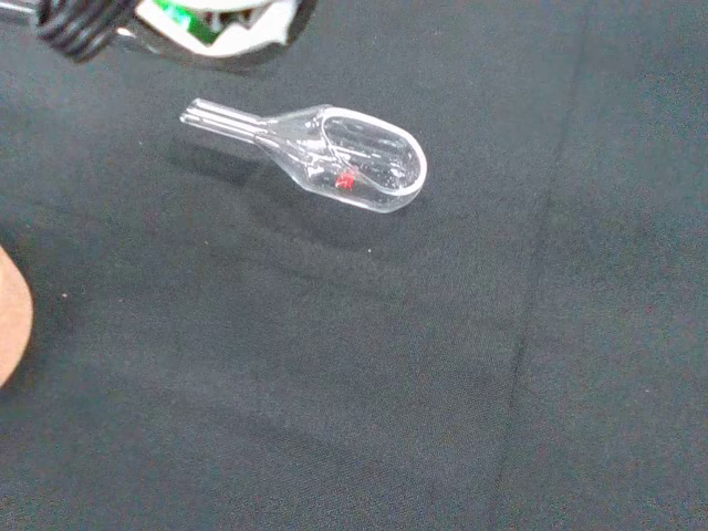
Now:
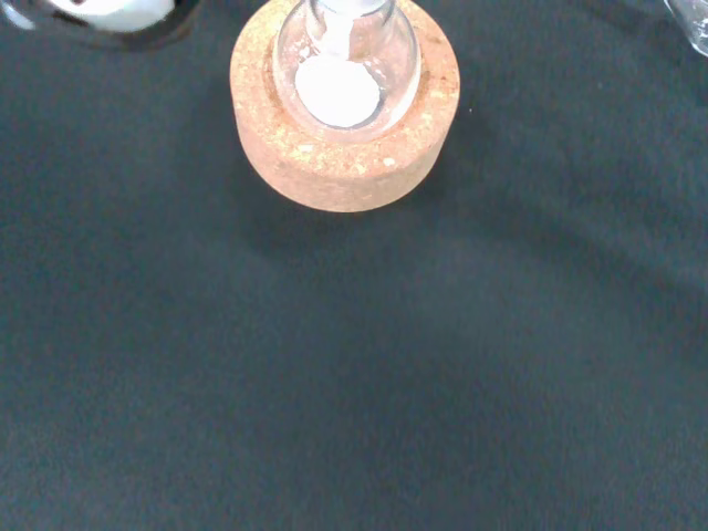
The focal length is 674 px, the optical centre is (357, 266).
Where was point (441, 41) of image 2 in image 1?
out of view
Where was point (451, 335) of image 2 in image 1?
out of view
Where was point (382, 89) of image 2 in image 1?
out of view
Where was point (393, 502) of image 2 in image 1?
out of view
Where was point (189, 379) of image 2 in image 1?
out of view
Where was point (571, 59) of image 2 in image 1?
[176, 221]
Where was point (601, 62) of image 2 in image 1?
[207, 219]
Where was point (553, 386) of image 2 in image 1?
out of view
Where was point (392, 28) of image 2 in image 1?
out of view
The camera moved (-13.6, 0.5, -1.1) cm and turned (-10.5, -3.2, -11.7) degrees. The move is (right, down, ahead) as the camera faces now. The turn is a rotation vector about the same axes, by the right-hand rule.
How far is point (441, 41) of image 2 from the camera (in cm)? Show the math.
In image 1: out of view, so can't triangulate
Estimated depth ≈ 24.1 cm
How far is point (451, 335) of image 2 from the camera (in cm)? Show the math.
In image 1: out of view, so can't triangulate
Estimated depth ≈ 23.5 cm
